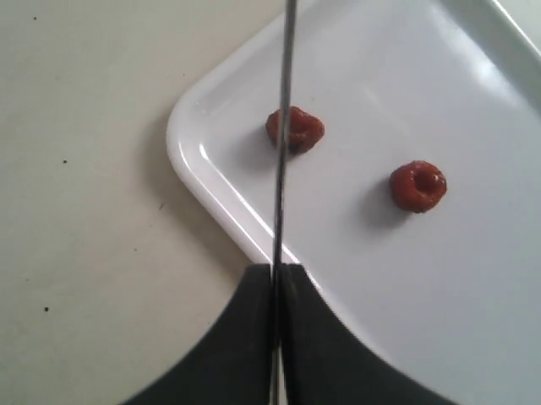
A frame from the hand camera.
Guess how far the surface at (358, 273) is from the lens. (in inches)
8.2 in
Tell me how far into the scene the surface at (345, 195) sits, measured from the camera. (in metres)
0.212 m
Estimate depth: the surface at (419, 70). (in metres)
0.229 m
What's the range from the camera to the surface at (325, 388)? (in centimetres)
6.2 cm
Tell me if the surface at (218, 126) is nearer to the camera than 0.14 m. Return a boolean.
false
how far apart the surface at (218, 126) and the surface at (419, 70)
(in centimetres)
11.5 cm
